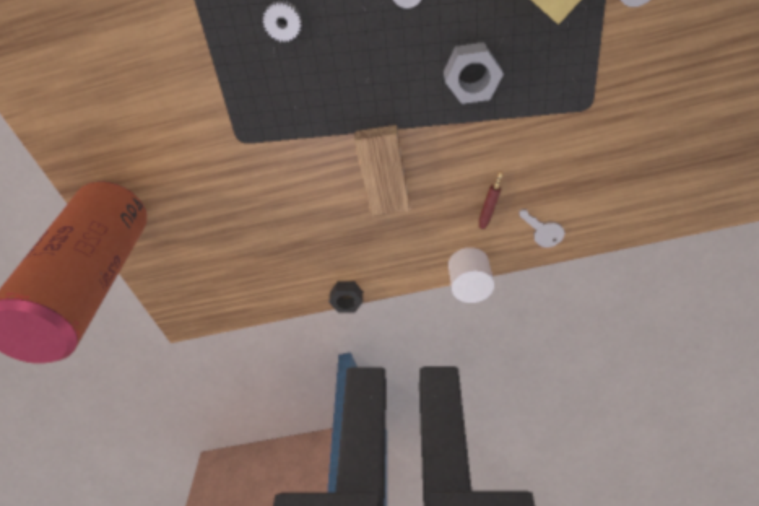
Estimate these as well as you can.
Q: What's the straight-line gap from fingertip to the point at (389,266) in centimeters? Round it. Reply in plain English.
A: The separation between the fingertips and the point at (389,266) measures 34 cm.
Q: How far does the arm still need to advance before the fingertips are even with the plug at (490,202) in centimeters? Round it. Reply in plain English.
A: Moving straight along its axis, the tool tip reaches the level of the plug at (490,202) after 27 cm.
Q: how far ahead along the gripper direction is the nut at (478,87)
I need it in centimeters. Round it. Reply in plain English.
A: Moving straight along its axis, the tool tip reaches the level of the nut at (478,87) after 27 cm.
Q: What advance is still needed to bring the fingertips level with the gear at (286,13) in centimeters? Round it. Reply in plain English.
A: In the gripper's forward direction, the gap from the tips to the gear at (286,13) measures 27 cm.
